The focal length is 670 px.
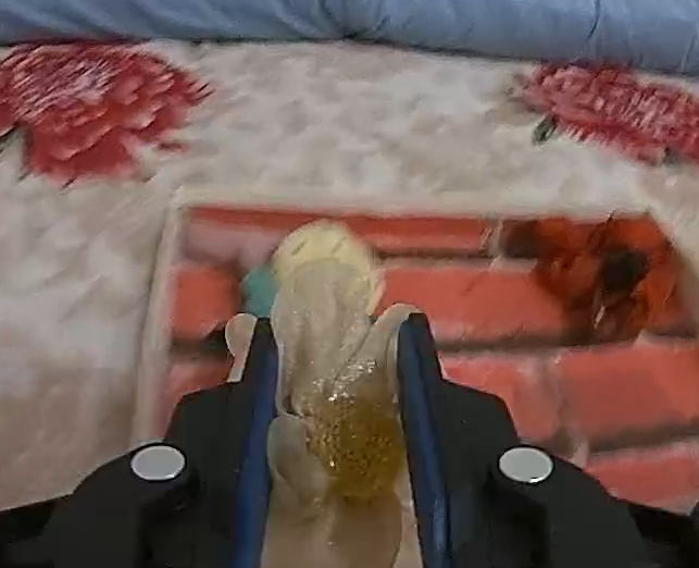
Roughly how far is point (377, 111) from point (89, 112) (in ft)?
0.84

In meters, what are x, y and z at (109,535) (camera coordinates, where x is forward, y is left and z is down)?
(0.068, 0.026, 0.029)

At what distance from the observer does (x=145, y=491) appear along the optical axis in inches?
2.95

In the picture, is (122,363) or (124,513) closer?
(124,513)

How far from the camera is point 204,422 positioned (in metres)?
0.09

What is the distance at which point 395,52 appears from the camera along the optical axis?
2.329 ft

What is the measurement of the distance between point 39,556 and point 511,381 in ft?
1.03

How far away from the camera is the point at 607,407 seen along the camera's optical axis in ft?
1.14

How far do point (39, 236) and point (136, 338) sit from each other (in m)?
0.12

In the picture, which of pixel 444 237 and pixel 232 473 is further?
pixel 444 237

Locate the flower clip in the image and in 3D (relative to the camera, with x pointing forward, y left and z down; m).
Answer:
(339, 439), at (0.117, 0.002, 0.028)

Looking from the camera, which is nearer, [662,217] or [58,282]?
[58,282]

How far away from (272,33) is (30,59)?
0.26 metres

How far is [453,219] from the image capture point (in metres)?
0.44

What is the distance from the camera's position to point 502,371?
362 millimetres

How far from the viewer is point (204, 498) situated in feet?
0.26

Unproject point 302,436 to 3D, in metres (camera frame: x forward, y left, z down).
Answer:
(0.117, 0.008, 0.027)

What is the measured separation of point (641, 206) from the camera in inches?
19.90
